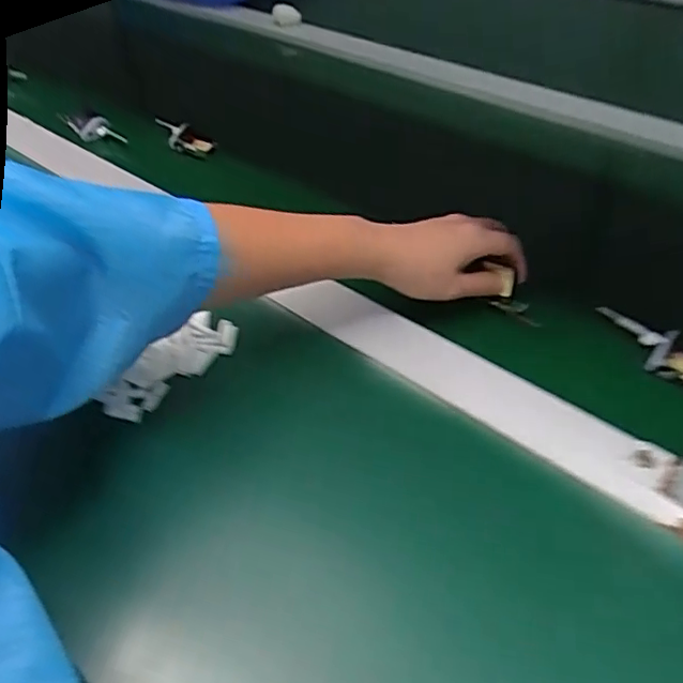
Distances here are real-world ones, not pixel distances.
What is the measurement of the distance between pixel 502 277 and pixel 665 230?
335 mm

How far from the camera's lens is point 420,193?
3.122ft

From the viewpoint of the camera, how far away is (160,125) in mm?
730

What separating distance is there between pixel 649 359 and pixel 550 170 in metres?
0.357

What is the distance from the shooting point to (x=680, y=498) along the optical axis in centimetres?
37.2

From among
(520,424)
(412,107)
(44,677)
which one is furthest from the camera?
(412,107)

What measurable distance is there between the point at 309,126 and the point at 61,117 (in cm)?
39.9

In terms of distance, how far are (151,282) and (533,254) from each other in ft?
2.034

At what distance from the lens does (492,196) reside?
0.829 metres

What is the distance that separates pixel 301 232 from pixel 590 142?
478mm

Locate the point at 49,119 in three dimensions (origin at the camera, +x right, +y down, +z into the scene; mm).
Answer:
(-346, -263, 753)

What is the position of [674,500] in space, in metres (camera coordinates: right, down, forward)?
(0.195, 0.093, 0.372)

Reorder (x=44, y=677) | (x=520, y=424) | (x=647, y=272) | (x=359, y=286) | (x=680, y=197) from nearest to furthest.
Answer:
(x=44, y=677) → (x=520, y=424) → (x=359, y=286) → (x=680, y=197) → (x=647, y=272)

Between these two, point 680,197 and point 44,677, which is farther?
point 680,197

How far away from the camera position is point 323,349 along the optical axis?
473 mm

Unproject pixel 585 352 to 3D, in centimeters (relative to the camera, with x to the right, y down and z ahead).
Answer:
(19.1, 0.9, 49.9)

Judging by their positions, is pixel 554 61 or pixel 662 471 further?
pixel 554 61

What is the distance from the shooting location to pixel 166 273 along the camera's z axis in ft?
1.176

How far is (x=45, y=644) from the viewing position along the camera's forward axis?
26.4 centimetres

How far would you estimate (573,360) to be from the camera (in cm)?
50.6

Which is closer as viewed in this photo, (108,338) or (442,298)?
(108,338)

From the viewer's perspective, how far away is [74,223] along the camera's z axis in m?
0.321

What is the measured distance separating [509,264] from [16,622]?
39.8cm
